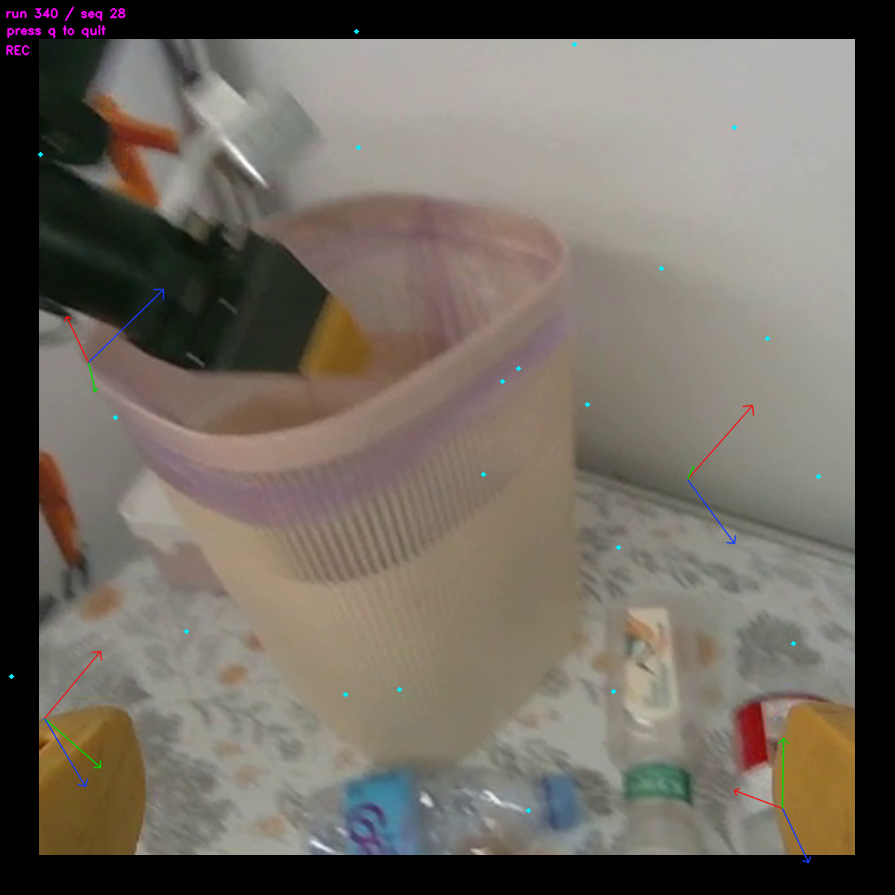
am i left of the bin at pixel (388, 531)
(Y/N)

N.

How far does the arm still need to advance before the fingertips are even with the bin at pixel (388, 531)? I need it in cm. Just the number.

28.1

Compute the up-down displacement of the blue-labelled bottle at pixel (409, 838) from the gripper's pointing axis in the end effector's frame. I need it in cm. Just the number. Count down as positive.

34.0

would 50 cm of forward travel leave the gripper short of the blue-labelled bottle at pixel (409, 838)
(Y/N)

N.

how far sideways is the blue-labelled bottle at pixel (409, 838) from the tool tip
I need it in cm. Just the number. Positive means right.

-2.6

